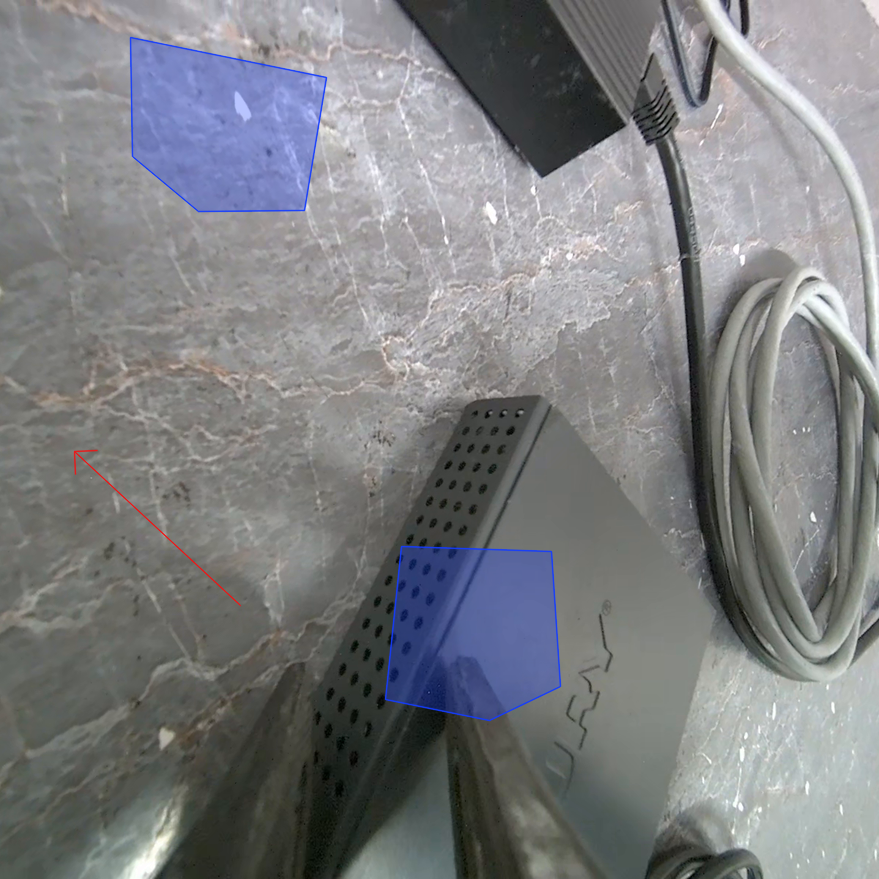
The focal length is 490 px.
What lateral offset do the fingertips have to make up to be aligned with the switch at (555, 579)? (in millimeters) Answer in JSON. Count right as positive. {"right_mm": 41}
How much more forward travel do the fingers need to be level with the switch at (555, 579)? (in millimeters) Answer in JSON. {"estimate_mm": 23}
